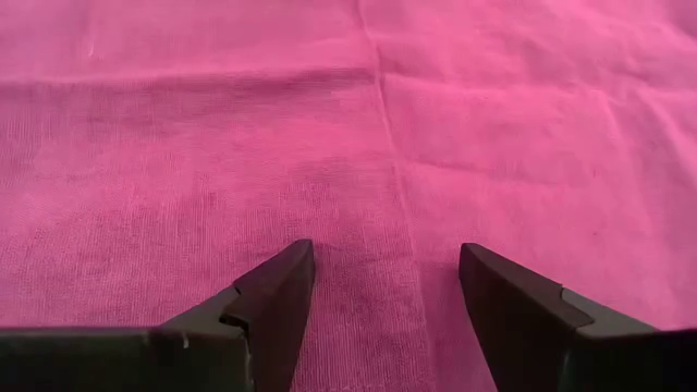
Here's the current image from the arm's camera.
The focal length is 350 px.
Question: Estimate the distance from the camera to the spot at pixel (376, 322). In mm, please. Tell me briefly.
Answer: Roughly 108 mm.

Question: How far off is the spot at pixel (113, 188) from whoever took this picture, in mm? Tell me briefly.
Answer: Maybe 116 mm.

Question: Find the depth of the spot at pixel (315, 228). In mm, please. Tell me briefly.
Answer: About 116 mm.

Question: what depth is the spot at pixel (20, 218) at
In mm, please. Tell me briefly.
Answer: The spot at pixel (20, 218) sits about 110 mm away.

